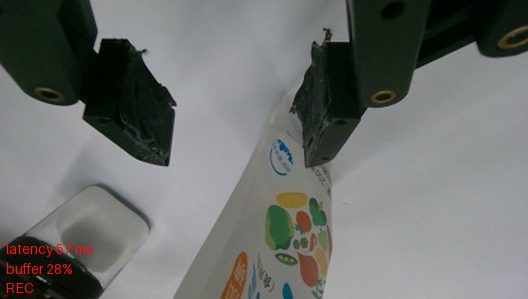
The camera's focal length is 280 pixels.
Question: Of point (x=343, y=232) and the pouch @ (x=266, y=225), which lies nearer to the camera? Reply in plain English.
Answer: The nearer to the camera, of point (x=343, y=232) and the pouch @ (x=266, y=225), is the pouch @ (x=266, y=225).

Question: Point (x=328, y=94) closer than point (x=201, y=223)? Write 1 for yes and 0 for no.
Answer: 1

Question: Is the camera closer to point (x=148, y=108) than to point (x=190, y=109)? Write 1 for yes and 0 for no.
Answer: 1

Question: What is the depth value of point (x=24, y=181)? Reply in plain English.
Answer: The camera is separated from point (x=24, y=181) by 27.9 centimetres.

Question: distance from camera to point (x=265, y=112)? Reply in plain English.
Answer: The estimated depth of point (x=265, y=112) from the camera is 17.1 centimetres.

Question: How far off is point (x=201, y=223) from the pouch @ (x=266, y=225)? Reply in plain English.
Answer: Going straight from the pouch @ (x=266, y=225) to point (x=201, y=223) covers 14.6 centimetres.

